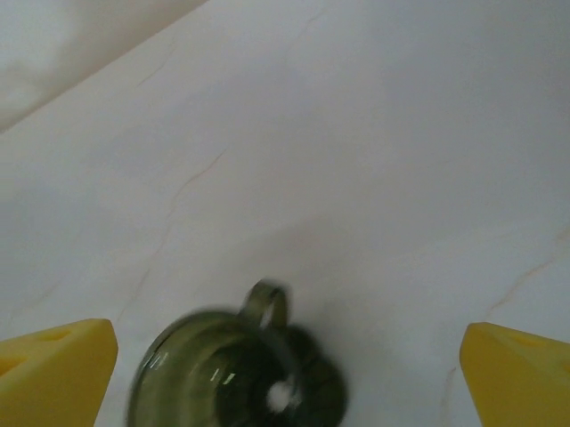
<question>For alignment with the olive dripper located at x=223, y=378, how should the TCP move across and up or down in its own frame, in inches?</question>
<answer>1.5 in left and 4.4 in down</answer>
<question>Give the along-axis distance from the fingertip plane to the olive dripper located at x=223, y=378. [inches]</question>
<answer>2.9 in</answer>
